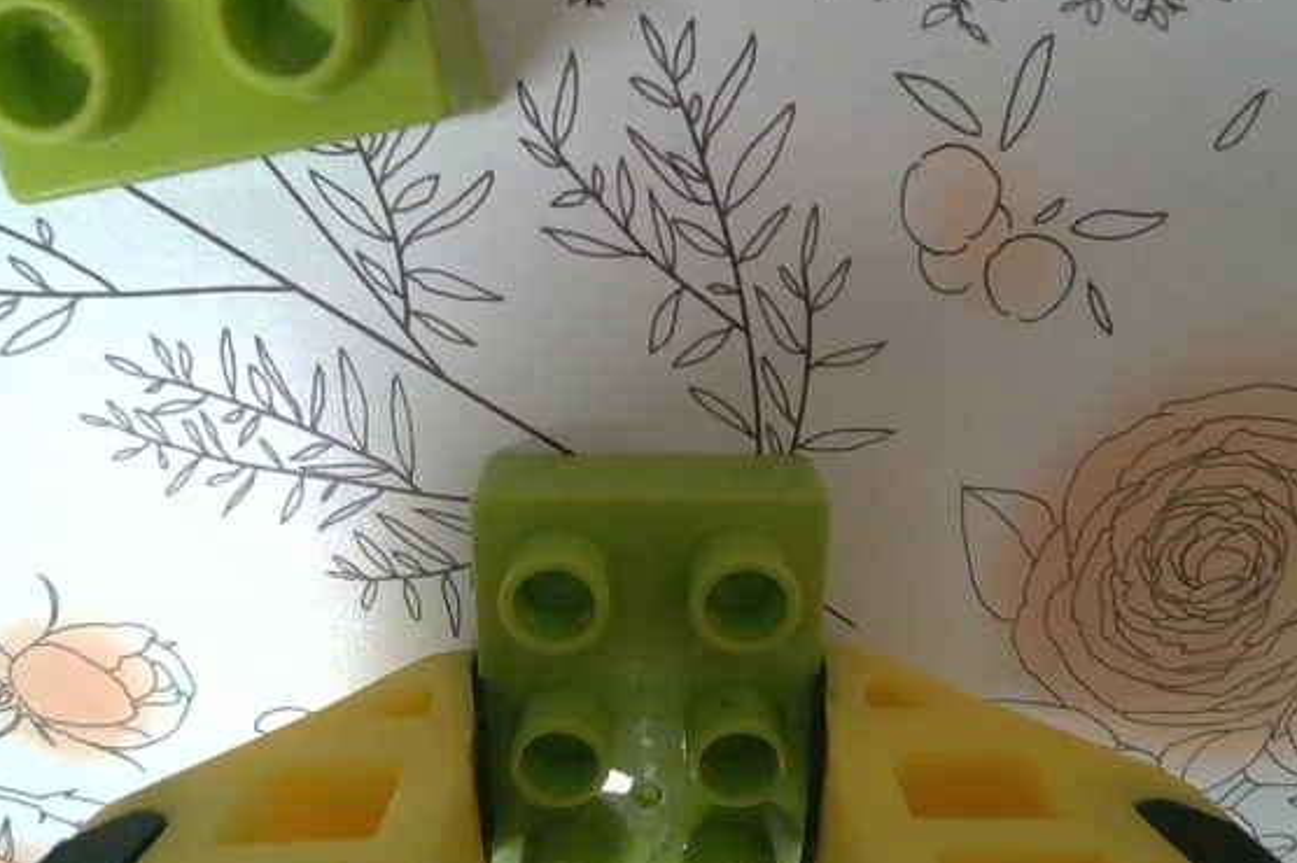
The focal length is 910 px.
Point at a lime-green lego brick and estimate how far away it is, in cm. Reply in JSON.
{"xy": [651, 588], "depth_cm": 8.2}
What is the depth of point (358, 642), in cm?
9.4
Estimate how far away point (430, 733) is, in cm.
7.4
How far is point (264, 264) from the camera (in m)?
0.08
